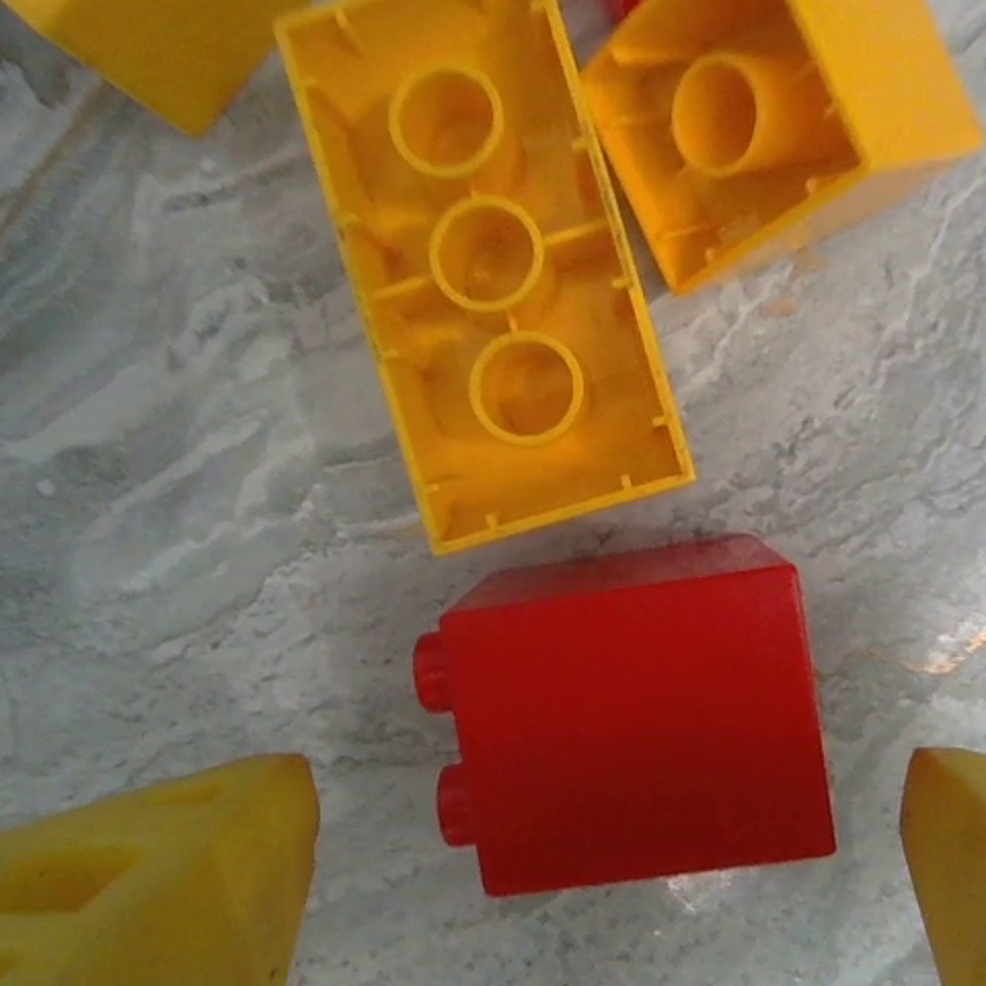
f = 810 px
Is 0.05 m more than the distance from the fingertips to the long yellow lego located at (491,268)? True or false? False.
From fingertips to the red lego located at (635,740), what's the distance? 1.1 cm.
